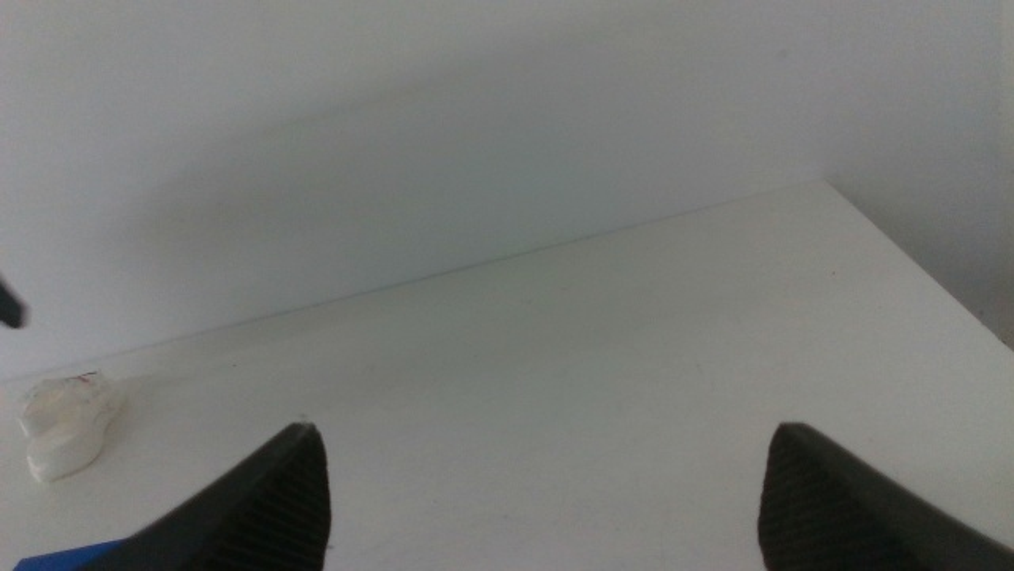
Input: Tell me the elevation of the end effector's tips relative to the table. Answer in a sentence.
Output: I'd estimate 17.6 cm.
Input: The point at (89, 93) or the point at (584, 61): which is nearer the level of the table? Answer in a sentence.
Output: It's the point at (584, 61).
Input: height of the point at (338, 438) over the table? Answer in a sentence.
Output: It's 0.0 cm up.
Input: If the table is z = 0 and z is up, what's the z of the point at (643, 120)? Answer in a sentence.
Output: It's 9.2 cm up.
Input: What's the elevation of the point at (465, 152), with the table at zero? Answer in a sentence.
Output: It's 10.6 cm up.
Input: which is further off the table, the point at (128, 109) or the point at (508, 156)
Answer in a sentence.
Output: The point at (128, 109) is higher.
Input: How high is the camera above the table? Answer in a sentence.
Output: The camera is at 25.6 cm.
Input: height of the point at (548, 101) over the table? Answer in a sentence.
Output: It's 12.8 cm up.
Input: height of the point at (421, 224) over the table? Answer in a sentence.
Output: Its height is 5.4 cm.
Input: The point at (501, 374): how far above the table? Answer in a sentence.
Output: Its height is 0.0 cm.
